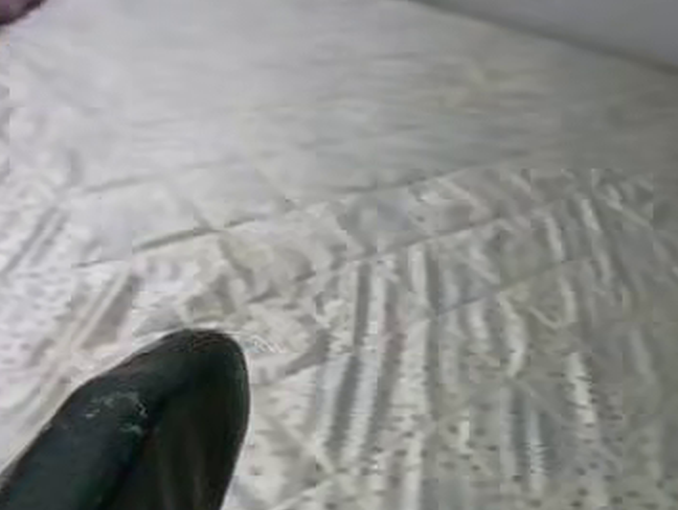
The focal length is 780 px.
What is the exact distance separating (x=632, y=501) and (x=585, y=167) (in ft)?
1.809

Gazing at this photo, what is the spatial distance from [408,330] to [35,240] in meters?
0.328

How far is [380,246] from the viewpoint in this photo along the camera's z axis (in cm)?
79.0

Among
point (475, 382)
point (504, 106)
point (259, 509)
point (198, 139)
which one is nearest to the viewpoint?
point (259, 509)

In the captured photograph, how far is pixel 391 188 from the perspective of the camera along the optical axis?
0.881 metres

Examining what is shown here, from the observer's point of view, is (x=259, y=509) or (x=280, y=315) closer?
(x=259, y=509)

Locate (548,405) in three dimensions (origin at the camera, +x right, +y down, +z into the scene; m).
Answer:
(0.177, 0.127, 0.642)

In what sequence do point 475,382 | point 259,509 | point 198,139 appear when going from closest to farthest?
1. point 259,509
2. point 475,382
3. point 198,139

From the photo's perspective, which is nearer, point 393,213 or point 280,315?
point 280,315

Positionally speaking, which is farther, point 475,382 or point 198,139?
point 198,139

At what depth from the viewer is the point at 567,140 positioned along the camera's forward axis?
107.5 centimetres

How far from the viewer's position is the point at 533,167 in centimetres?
99.0

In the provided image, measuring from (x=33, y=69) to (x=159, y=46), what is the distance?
16.9 cm

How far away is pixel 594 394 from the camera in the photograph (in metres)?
0.665

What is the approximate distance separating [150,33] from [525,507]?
80.7 cm

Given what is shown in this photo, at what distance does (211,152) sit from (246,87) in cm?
16.8

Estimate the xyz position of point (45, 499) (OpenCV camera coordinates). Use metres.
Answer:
(-0.023, 0.019, 0.064)

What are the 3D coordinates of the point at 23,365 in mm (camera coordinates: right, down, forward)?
(-225, 81, 594)

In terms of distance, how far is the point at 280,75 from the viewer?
105.8 cm

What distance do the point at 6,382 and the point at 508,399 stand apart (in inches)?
14.95

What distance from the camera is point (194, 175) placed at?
2.744ft

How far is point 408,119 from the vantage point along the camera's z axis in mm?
1026

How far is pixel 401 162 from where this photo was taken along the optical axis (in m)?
0.938
